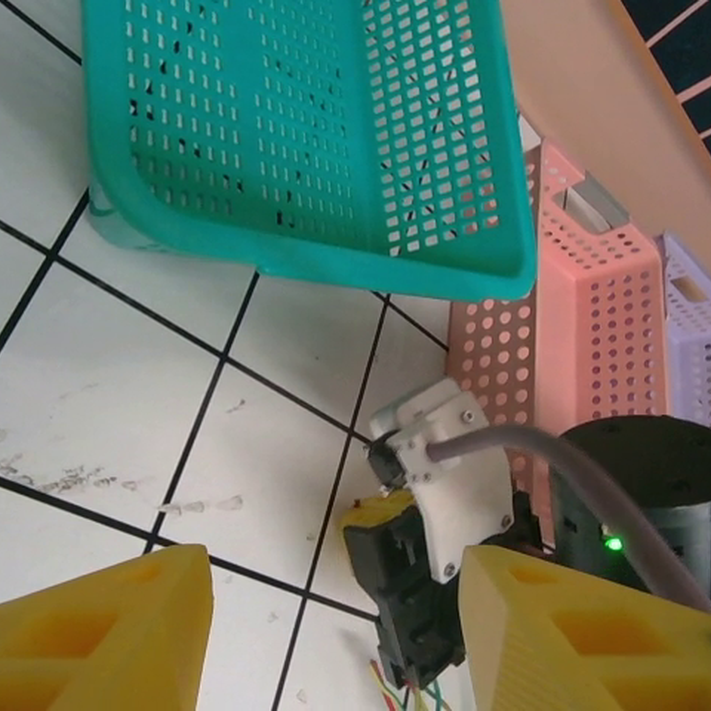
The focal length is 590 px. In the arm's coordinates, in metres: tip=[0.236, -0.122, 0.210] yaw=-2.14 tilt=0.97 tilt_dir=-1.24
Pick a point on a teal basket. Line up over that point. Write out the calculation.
Teal basket: pixel (302, 139)
Spot straight below the gripper: (5, 526)
Gap right in the image ≈ 0.146 m
Gap up in the image ≈ 0.242 m
Image right, in the arm's axes = (cos(yaw), sin(yaw)) = (cos(-2.14), sin(-2.14)) = (-0.539, -0.842)
Image up, in the arm's axes = (-sin(yaw), cos(yaw)) = (0.842, -0.539)
Move = gap right × image right + gap up × image up = 0.146 × (-0.539, -0.842) + 0.242 × (0.842, -0.539) = (0.125, -0.253) m
New position = tip + move = (0.236, -0.122) + (0.125, -0.253) = (0.361, -0.375) m
Length of the move = √(0.125² + (-0.253)²) = 0.282 m
Lined up already (within 0.02 m)? 0.282 ≥ 0.02, so no
